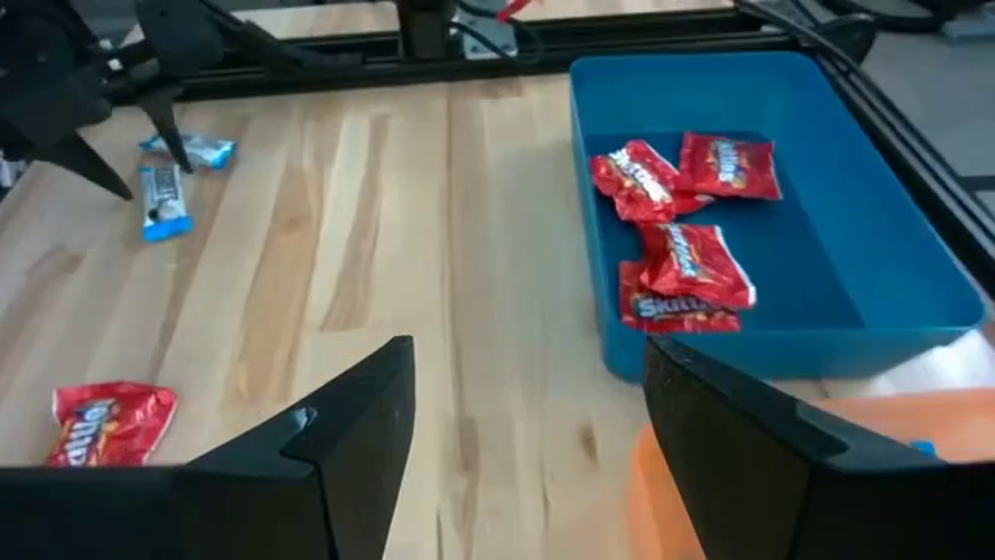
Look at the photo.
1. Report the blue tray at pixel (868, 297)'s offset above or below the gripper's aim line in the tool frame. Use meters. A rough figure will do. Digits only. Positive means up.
-0.07
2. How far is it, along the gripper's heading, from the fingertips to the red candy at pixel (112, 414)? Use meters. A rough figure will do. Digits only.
0.14
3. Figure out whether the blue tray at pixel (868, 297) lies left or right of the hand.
right
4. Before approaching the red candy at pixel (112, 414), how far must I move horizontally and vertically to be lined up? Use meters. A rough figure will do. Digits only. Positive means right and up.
-0.22, -0.11
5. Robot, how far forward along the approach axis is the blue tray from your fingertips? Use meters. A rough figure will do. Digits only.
0.20
